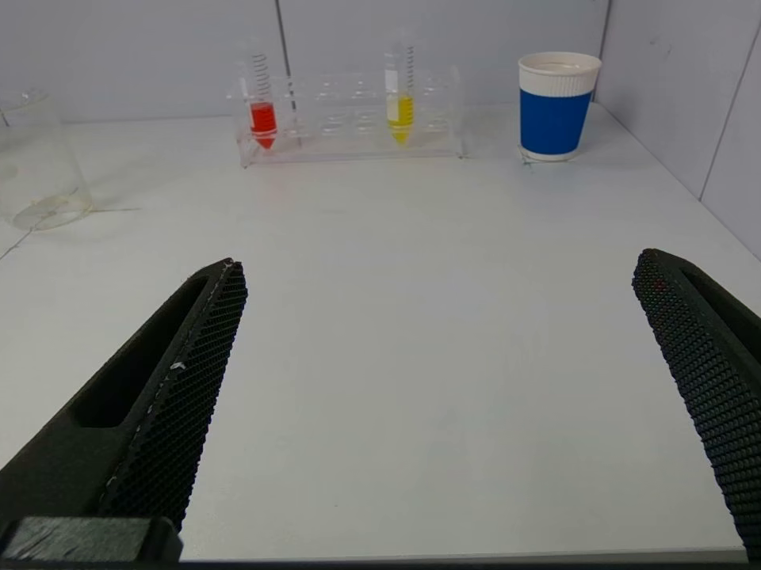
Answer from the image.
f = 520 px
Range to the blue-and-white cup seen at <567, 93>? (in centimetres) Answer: It's 47.7 centimetres away.
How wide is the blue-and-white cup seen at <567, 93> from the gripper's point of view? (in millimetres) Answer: Somewhere near 64 millimetres.
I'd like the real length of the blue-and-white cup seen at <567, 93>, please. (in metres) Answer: Roughly 0.110 metres.
